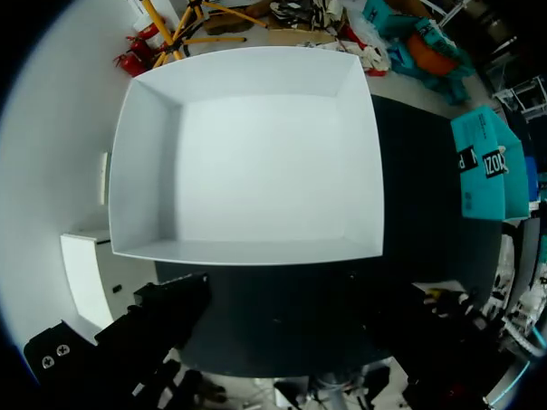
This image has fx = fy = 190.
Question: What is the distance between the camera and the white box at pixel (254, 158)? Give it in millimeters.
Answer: 344 mm.

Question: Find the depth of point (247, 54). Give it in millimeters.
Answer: 221 mm.

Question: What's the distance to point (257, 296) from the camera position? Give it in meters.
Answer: 0.341 m.

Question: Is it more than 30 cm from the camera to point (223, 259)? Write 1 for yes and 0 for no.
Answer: 0

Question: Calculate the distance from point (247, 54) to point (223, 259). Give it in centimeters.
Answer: 29.4 cm.

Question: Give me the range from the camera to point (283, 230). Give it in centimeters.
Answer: 34.2 cm.

